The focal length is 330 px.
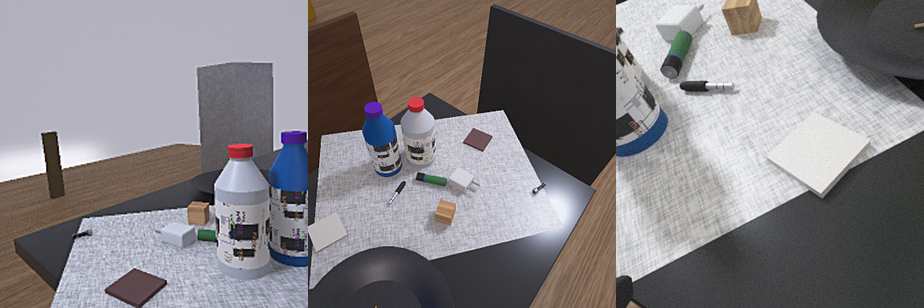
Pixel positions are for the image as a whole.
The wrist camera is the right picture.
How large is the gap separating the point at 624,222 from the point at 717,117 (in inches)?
4.54

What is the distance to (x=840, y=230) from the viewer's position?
8.15 inches

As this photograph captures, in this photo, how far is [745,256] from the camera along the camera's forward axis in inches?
8.46

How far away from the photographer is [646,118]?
294 millimetres

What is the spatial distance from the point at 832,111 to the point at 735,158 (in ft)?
0.291

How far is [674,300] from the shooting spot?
0.689ft

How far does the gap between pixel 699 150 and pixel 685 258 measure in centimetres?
9.6

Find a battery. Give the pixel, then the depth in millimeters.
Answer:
(676, 54), 366 millimeters

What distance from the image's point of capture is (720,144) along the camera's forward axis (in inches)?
11.23

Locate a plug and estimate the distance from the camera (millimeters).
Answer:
(704, 86), 331 millimeters

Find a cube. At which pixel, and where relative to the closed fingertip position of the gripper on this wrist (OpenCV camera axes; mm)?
[742,16], offset (-35, -198, 262)

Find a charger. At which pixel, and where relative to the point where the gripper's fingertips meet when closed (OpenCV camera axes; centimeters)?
(679, 21), offset (-10.9, -20.0, 28.6)

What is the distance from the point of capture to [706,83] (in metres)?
0.332

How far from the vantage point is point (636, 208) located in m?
0.266

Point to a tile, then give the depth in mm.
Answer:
(819,153), 241 mm

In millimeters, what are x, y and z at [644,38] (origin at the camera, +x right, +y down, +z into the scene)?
(-160, -149, 445)

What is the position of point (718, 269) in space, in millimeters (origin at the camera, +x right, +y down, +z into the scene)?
(-32, 73, 215)

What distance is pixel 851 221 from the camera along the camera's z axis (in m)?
0.209
